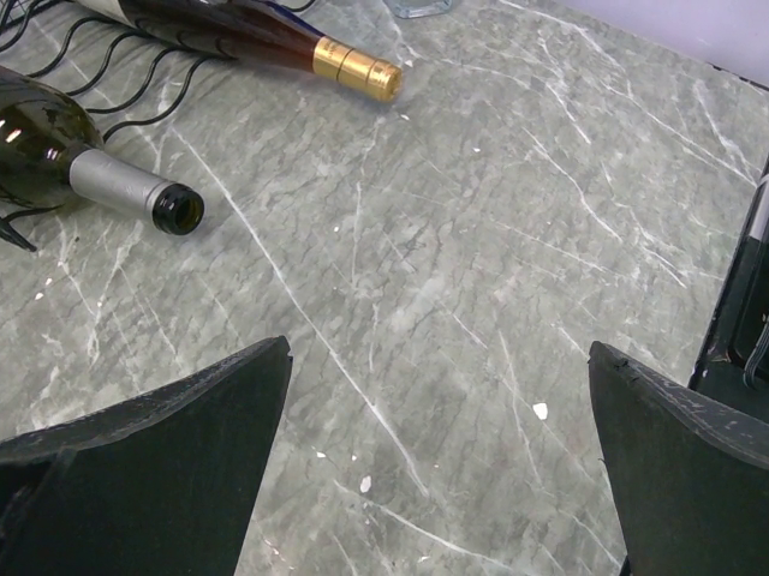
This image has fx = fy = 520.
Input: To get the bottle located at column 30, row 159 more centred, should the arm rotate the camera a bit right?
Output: no
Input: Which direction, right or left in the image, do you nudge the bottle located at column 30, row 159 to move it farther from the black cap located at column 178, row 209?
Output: left
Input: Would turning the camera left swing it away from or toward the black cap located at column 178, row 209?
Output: toward
